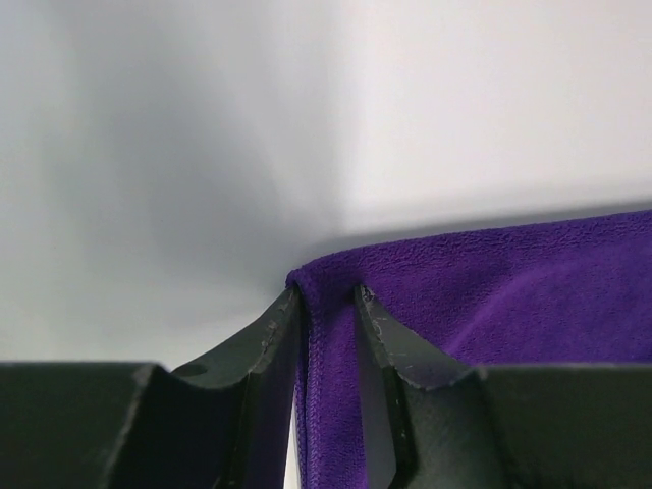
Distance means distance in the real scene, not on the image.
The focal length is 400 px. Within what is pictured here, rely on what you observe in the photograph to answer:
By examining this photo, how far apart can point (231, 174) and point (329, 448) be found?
0.117 m

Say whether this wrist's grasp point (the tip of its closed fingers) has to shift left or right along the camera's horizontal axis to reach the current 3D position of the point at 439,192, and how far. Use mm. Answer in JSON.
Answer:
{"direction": "right", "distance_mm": 47}

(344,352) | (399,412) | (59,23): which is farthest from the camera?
(344,352)

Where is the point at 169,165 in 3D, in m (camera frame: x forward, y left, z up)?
(0.125, 0.051, 0.025)

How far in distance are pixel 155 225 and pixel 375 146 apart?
82 millimetres

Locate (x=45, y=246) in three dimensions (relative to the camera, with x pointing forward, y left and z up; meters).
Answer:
(0.120, 0.088, -0.001)

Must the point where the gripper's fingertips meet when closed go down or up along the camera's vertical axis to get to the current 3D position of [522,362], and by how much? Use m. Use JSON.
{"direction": "down", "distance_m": 0.037}

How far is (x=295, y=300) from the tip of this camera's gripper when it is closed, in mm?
23

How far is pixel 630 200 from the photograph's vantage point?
0.190 m

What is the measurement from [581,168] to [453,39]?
3.43 inches

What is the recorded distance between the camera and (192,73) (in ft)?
0.394

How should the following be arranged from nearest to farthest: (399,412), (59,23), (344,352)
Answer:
(399,412)
(59,23)
(344,352)

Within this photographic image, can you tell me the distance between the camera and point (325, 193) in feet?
0.468

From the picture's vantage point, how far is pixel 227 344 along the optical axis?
0.288 ft

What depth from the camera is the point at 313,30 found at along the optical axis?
0.418ft

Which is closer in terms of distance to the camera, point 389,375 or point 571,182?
point 389,375

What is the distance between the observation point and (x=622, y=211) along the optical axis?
0.190m

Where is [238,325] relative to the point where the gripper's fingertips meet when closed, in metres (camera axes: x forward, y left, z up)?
(-0.004, 0.032, -0.013)

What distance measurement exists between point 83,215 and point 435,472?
12.1 cm

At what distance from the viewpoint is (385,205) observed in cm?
15.1

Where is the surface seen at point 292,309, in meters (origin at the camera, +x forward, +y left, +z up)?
(0.118, 0.011, -0.020)

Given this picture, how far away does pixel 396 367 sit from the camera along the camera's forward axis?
73 millimetres

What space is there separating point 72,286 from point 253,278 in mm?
58

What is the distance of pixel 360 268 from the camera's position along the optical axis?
0.480ft

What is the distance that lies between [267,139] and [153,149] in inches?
1.43

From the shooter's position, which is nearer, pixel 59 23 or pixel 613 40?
pixel 59 23

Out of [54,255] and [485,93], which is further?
[485,93]
